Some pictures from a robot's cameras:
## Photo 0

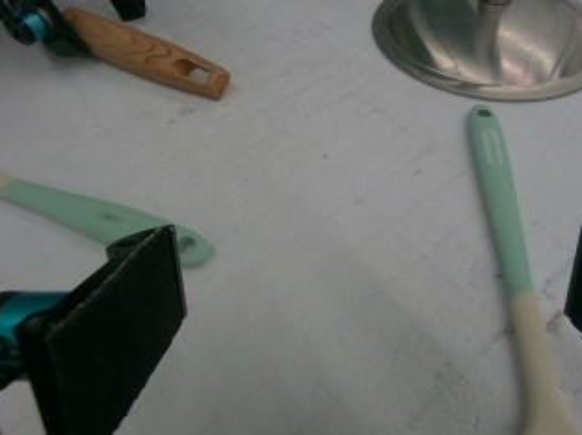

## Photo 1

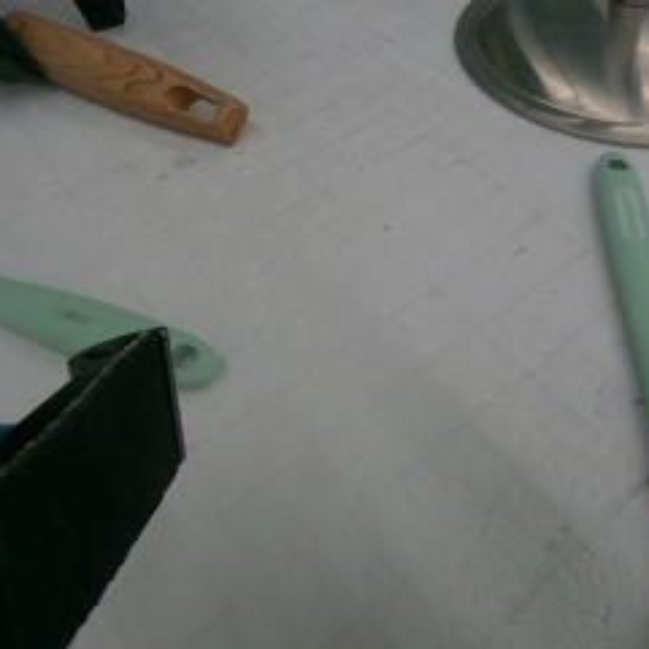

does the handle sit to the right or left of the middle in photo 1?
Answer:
left
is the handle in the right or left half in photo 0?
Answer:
left
